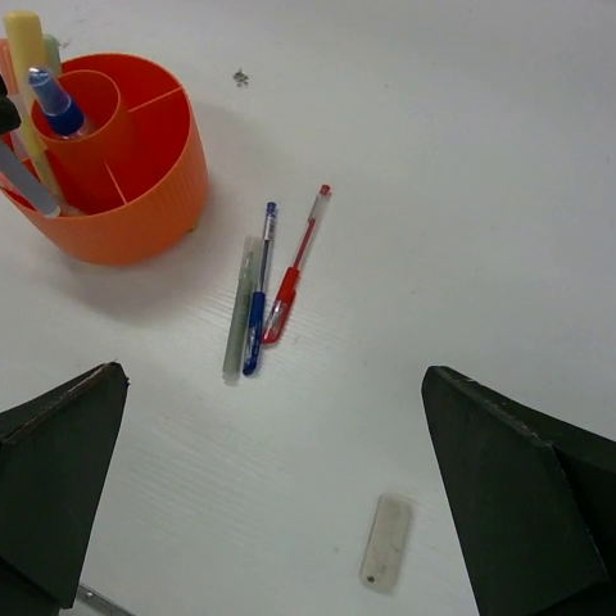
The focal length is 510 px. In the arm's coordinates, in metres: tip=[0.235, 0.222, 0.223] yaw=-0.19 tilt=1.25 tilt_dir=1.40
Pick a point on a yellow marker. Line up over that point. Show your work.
Yellow marker: pixel (22, 25)
Spot straight below the gripper: (296, 457)
Offset right in the picture ≈ -0.170 m
Offset up in the picture ≈ 0.259 m
Picture right, in the arm's axes = (cos(yaw), sin(yaw)) = (cos(-0.19), sin(-0.19)) = (0.982, -0.189)
Picture up, in the arm's axes = (-sin(yaw), cos(yaw)) = (0.189, 0.982)
Move = offset right · picture right + offset up · picture up = -0.170 · (0.982, -0.189) + 0.259 · (0.189, 0.982) = (-0.118, 0.286) m
Goal = tip + move = (0.235, 0.222) + (-0.118, 0.286) = (0.117, 0.508) m
Length of the move = √((-0.118)² + 0.286²) = 0.309 m
Lined up before moving (within 0.02 m)? 0.309 ≥ 0.02, so no
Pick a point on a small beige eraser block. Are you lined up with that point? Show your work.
Small beige eraser block: pixel (393, 516)
Spot straight below the gripper: (296, 457)
Offset right in the picture ≈ 0.063 m
Offset up in the picture ≈ -0.039 m
Picture right, in the arm's axes = (cos(yaw), sin(yaw)) = (cos(-0.19), sin(-0.19)) = (0.982, -0.189)
Picture up, in the arm's axes = (-sin(yaw), cos(yaw)) = (0.189, 0.982)
Move = offset right · picture right + offset up · picture up = 0.063 · (0.982, -0.189) + (-0.039) · (0.189, 0.982) = (0.054, -0.050) m
Goal = tip + move = (0.235, 0.222) + (0.054, -0.050) = (0.289, 0.172) m
Length of the move = √(0.054² + (-0.050)²) = 0.074 m
Lined up (within 0.02 m)? 0.074 ≥ 0.02, so no
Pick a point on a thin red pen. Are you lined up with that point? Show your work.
Thin red pen: pixel (288, 291)
Spot straight below the gripper: (296, 457)
Offset right in the picture ≈ -0.003 m
Offset up in the picture ≈ 0.124 m
Picture right, in the arm's axes = (cos(yaw), sin(yaw)) = (cos(-0.19), sin(-0.19)) = (0.982, -0.189)
Picture up, in the arm's axes = (-sin(yaw), cos(yaw)) = (0.189, 0.982)
Move = offset right · picture right + offset up · picture up = -0.003 · (0.982, -0.189) + 0.124 · (0.189, 0.982) = (0.020, 0.122) m
Goal = tip + move = (0.235, 0.222) + (0.020, 0.122) = (0.255, 0.344) m
Length of the move = √(0.020² + 0.122²) = 0.124 m
Lined up (within 0.02 m)? 0.124 ≥ 0.02, so no
